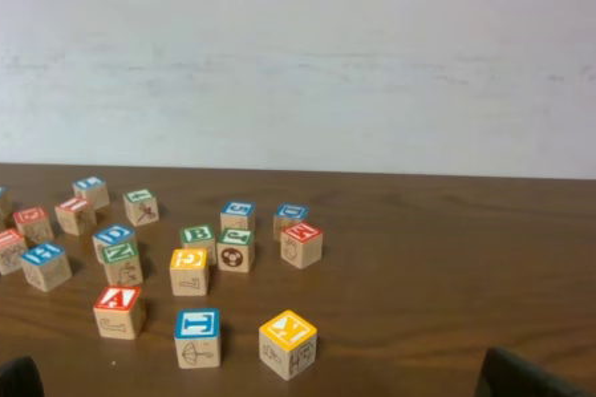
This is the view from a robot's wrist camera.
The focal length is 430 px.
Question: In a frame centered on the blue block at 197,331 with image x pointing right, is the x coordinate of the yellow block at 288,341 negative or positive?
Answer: Positive

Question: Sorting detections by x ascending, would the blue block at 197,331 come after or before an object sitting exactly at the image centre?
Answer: Before

